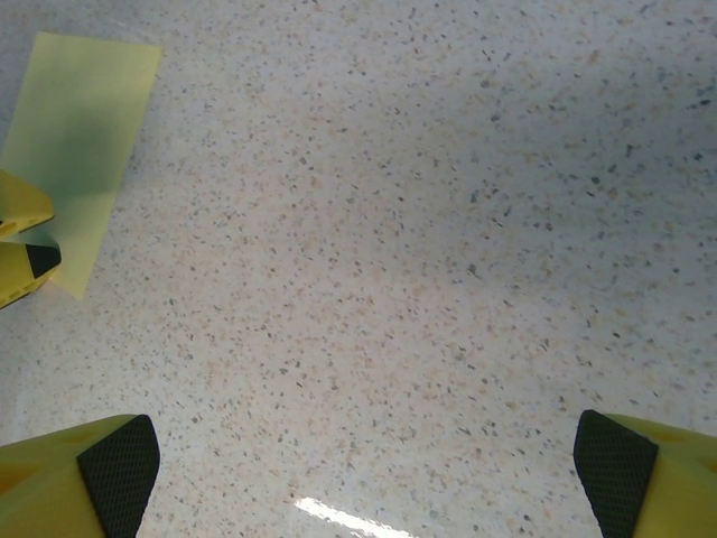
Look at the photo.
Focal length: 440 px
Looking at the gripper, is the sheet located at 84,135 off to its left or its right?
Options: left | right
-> left
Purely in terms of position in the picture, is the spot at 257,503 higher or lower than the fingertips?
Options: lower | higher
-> lower
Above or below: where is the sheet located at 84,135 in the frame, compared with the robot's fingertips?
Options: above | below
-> above
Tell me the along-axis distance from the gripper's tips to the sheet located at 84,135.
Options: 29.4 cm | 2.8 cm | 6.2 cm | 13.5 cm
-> 29.4 cm
